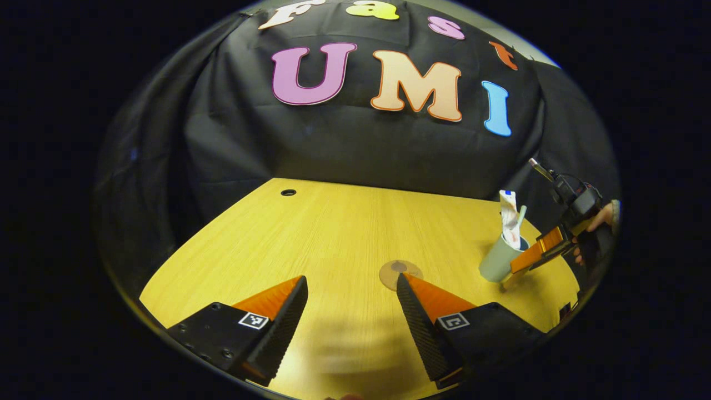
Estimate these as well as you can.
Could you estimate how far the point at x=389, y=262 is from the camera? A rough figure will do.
About 31 cm.
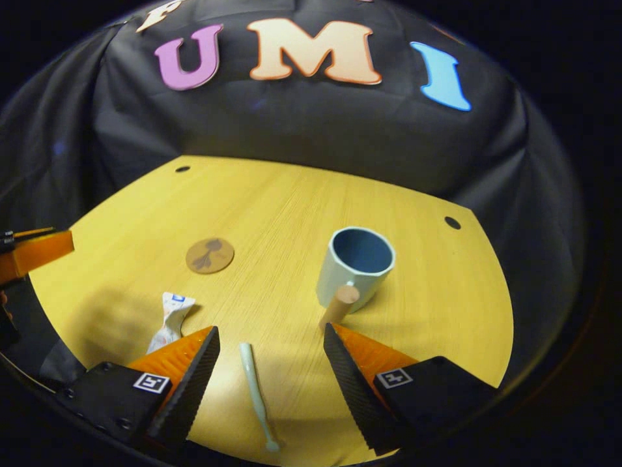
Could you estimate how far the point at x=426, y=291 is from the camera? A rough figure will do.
About 28 cm.
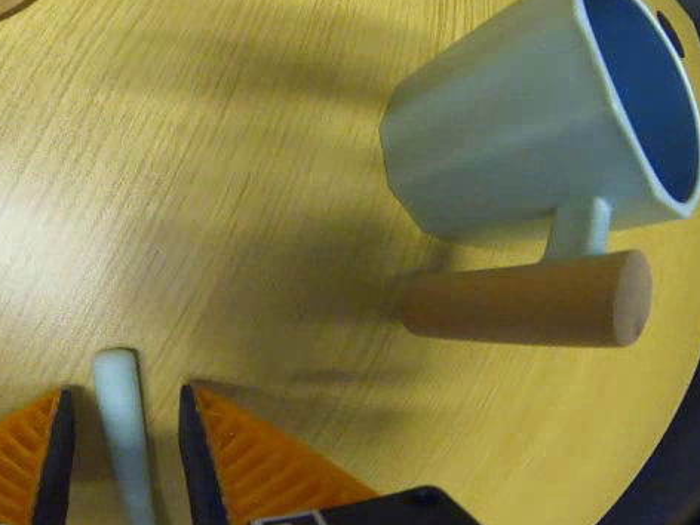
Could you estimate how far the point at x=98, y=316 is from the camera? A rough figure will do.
About 13 cm.
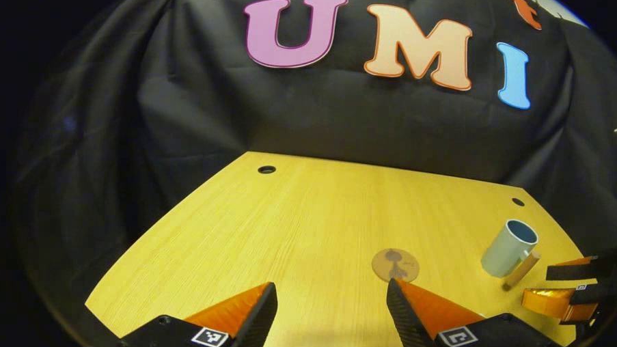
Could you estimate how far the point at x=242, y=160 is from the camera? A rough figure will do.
About 69 cm.
